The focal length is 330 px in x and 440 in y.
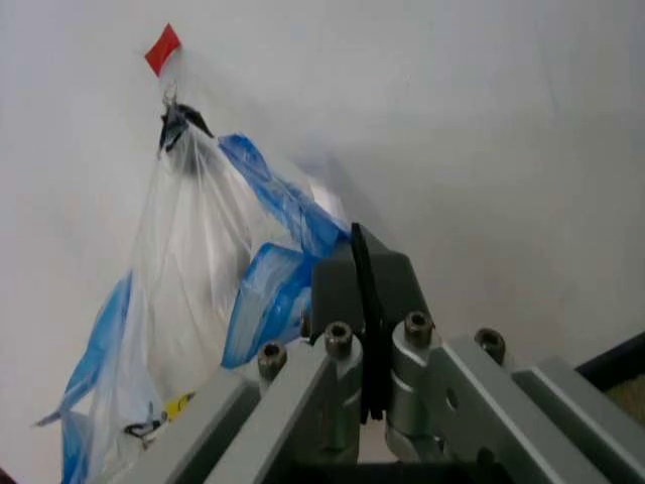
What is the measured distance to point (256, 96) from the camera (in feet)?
1.386

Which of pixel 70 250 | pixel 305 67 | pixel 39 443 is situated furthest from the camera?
pixel 39 443

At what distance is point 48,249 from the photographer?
0.529 meters

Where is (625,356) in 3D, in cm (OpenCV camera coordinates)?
(44.7, 12.5, 47.1)

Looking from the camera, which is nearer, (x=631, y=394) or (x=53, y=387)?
(x=631, y=394)

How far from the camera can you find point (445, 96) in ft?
1.317

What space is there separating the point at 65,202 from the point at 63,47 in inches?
6.74

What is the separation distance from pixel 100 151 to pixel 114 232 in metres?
0.094

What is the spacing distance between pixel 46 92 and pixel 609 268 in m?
0.797

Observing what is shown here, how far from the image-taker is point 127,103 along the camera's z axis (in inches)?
17.45

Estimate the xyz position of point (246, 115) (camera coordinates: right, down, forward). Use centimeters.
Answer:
(-9.5, -12.5, 43.0)

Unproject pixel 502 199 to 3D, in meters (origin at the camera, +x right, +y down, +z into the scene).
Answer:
(0.242, -0.043, 0.428)

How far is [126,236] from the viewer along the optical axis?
506 mm

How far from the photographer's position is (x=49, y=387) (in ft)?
2.058

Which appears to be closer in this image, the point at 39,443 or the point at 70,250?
the point at 70,250

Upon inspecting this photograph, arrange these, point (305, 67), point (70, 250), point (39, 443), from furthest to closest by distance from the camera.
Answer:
point (39, 443) → point (70, 250) → point (305, 67)

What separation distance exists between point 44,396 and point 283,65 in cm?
67.3

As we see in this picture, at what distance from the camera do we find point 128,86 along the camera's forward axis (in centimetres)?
43.6

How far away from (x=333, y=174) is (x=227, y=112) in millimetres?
153

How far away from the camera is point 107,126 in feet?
1.497

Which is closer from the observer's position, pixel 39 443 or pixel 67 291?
pixel 67 291

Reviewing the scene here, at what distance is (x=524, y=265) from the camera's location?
0.449 m

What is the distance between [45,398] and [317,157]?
0.655m
